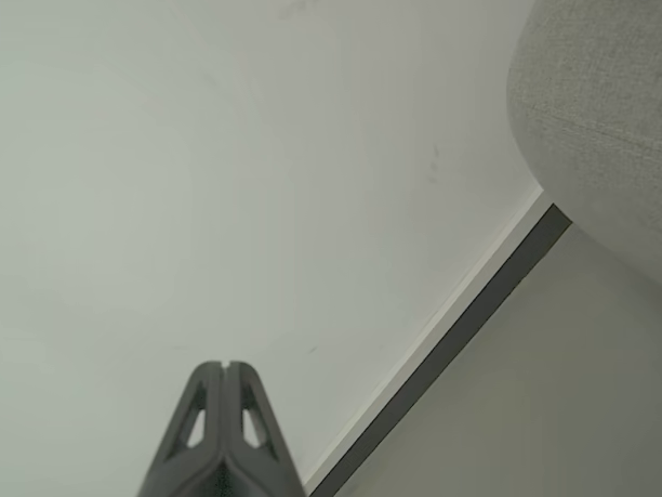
depth of the spot at (151, 324)
[mm]
Around 679 mm
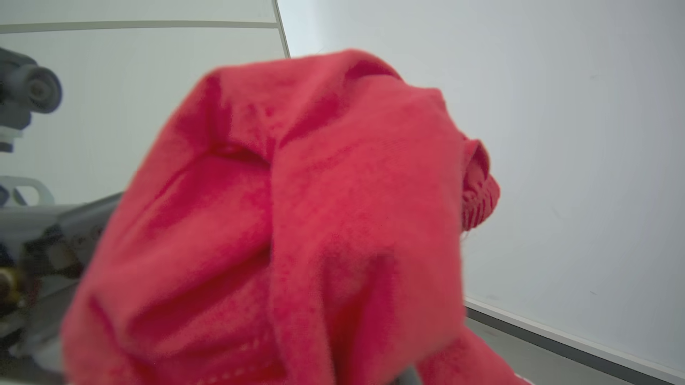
depth of the spot at (348, 32)
[mm]
Around 731 mm
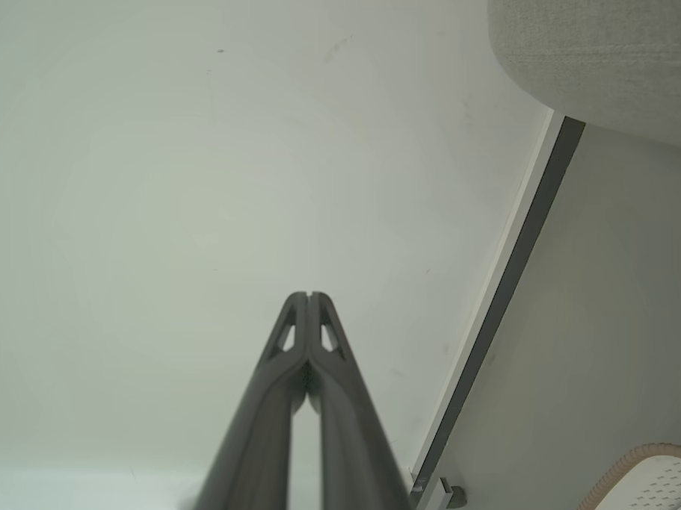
depth of the spot at (22, 379)
[mm]
Around 727 mm
